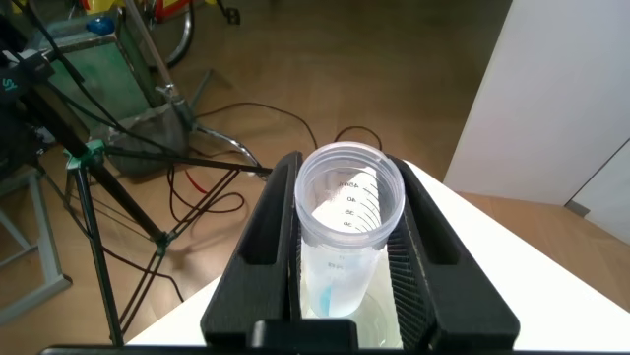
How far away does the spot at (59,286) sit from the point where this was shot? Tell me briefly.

Its depth is about 1.07 meters.

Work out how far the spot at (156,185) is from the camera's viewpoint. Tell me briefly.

Roughly 1.34 meters from the viewpoint.

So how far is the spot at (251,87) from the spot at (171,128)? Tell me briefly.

Straight line: 0.62 meters.

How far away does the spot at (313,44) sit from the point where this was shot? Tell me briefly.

1.99 meters.

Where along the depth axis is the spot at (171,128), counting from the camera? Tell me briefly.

The depth is 1.29 meters.

